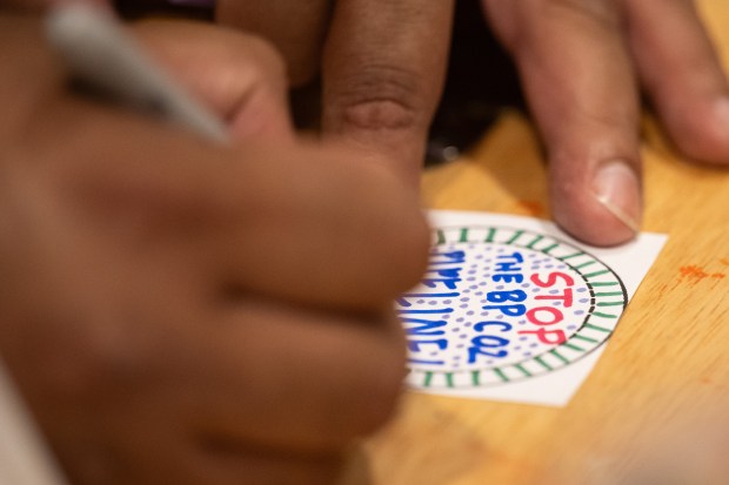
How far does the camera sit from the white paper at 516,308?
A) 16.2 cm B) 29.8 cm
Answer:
B
